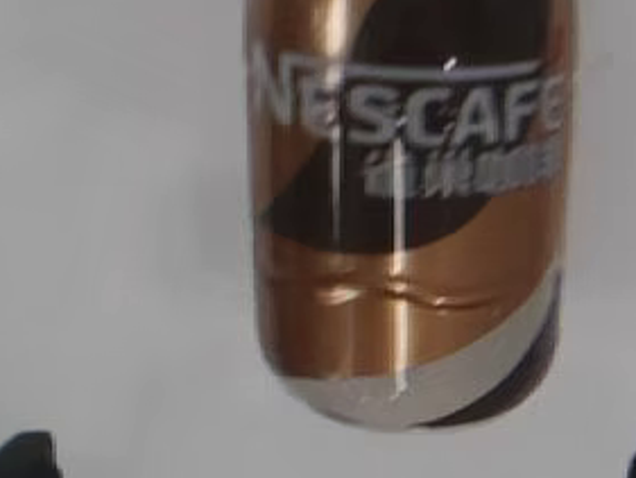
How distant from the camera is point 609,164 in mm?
232

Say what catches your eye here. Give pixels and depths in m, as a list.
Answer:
- coffee bottle (408, 89): 0.169 m

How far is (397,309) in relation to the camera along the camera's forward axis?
0.18m

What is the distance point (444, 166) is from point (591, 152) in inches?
2.75

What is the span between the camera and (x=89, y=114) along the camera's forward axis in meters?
0.23

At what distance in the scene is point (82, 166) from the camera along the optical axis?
236 mm

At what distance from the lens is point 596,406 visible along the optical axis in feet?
0.84

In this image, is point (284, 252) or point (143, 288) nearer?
point (284, 252)

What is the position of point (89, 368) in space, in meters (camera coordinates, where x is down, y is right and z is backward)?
(0.029, -0.052, -0.255)

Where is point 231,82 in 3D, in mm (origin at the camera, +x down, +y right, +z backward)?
(-32, -18, -228)

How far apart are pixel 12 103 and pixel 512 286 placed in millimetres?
112

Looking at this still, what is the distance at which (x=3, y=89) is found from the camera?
9.05 inches

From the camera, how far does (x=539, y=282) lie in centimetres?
19.0

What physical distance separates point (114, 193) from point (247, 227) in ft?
0.10

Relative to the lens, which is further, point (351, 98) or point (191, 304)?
point (191, 304)

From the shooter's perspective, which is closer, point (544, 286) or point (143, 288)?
point (544, 286)

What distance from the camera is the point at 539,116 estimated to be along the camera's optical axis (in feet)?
0.58

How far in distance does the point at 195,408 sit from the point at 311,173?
98 millimetres
